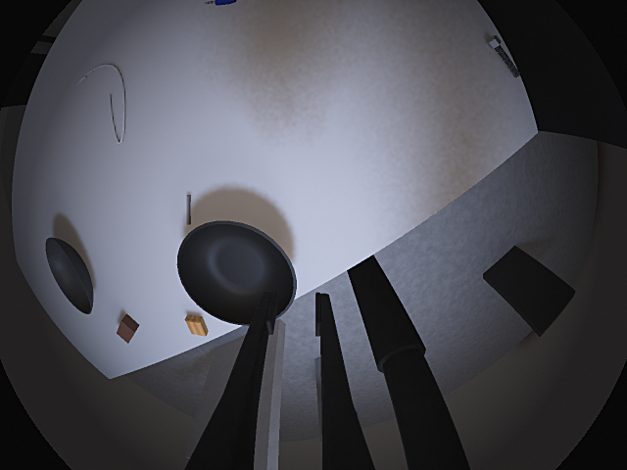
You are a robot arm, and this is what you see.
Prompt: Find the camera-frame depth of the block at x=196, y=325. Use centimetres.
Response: ~24.3 centimetres.

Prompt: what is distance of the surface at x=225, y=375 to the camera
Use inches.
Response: ~45.0 inches.

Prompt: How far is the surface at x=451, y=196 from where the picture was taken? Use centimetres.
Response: ~19.9 centimetres.

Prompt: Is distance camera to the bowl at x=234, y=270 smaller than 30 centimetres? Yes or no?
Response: Yes.

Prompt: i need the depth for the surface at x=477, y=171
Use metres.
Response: ~0.188 metres.

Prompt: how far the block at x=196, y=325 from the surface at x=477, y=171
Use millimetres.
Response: ~415 millimetres.

